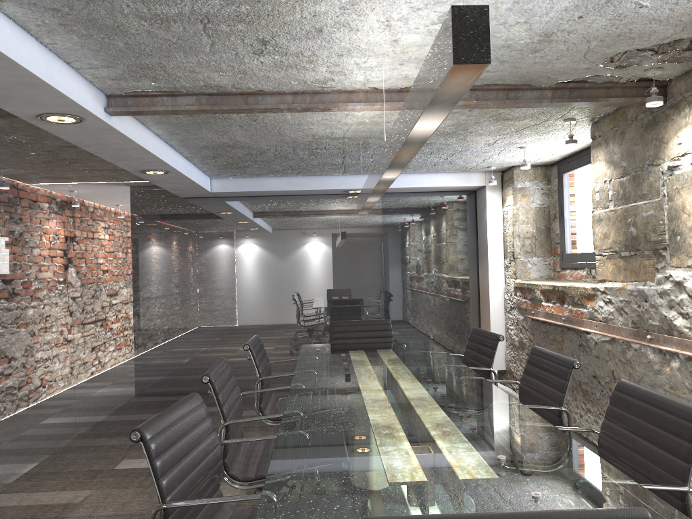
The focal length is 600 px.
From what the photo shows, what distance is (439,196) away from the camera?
6.27 m

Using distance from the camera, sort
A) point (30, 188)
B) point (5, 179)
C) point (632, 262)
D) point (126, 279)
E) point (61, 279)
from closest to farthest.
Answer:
point (632, 262) < point (5, 179) < point (30, 188) < point (61, 279) < point (126, 279)

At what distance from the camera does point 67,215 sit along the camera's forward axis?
4633 mm

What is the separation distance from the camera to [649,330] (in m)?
3.30

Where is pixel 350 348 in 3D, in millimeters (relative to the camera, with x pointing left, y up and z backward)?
(-29, -591, -3987)

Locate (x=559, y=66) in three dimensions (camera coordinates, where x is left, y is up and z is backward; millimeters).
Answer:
(-986, 892, -2771)

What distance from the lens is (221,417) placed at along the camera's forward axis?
2396 millimetres

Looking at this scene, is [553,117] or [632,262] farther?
[553,117]

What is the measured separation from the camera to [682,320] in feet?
9.77

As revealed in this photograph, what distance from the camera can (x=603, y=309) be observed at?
3.80 m

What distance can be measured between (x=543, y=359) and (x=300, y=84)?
68.9 inches

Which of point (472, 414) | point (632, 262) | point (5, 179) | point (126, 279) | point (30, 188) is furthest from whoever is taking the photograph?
point (126, 279)

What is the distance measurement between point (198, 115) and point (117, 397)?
3300 millimetres

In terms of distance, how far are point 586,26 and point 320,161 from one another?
2994 mm

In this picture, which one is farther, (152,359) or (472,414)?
(152,359)

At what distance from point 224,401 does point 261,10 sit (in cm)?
151

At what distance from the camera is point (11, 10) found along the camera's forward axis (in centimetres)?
202

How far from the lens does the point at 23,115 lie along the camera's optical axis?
111 inches

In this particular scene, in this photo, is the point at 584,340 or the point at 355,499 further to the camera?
the point at 584,340

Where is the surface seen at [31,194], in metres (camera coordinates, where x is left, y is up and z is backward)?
(2.14, 0.44, -4.07)

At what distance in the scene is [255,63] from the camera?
2.61 m

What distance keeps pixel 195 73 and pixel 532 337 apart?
363 centimetres

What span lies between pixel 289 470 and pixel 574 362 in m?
1.41
